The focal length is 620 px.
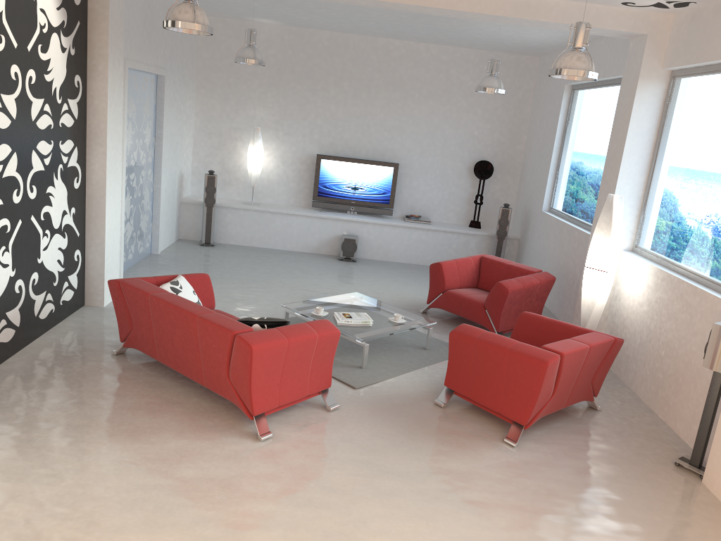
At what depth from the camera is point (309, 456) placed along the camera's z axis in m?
4.16

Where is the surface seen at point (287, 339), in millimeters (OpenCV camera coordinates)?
(-507, 482, 4342)

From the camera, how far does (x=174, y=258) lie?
887 centimetres

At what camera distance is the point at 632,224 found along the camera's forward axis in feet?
21.0

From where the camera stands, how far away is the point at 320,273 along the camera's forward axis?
29.4 ft

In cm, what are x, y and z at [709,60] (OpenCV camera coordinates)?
(293, -176, 525)

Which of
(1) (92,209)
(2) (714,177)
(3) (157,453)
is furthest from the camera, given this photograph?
(1) (92,209)

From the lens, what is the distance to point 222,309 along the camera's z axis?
22.6ft

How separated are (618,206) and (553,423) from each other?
223 centimetres

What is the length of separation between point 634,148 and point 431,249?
172 inches

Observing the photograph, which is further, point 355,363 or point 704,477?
point 355,363

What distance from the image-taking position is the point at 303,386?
4655mm

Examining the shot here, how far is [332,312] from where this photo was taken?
6.29 m

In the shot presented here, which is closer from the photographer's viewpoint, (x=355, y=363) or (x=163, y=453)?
(x=163, y=453)

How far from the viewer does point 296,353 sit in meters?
4.45

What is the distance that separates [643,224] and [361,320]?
9.94 ft

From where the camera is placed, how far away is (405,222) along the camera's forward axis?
10270 millimetres

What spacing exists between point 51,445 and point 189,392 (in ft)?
3.70

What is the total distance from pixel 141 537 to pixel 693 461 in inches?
149

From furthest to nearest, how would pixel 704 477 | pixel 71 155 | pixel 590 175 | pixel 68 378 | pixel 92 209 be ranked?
pixel 590 175
pixel 92 209
pixel 71 155
pixel 68 378
pixel 704 477

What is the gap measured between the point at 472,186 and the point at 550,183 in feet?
5.71

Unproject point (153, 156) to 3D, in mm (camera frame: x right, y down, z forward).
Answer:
(-2857, -1572, 8632)
